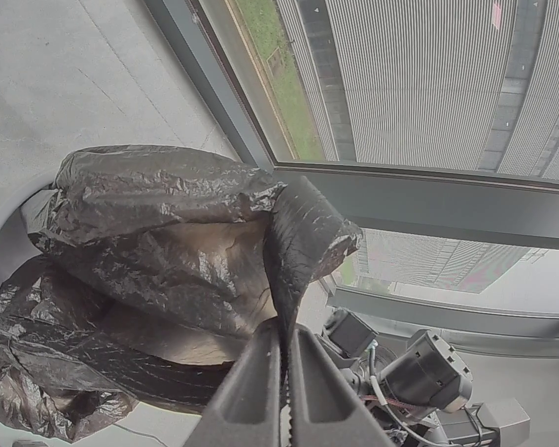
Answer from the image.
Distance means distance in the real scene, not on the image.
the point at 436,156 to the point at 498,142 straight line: 16.0 cm
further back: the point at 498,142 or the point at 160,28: the point at 498,142
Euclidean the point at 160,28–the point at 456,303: 215.7 cm
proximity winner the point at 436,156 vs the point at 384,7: the point at 384,7
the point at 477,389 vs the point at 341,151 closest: the point at 341,151
